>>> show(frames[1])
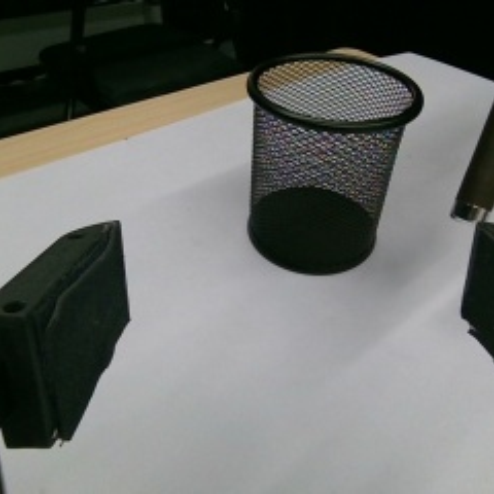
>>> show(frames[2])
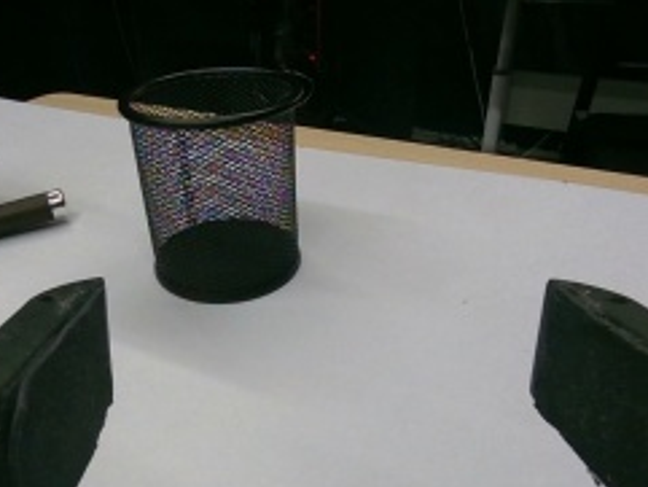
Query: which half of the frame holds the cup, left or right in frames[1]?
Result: right
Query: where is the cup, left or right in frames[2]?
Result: left
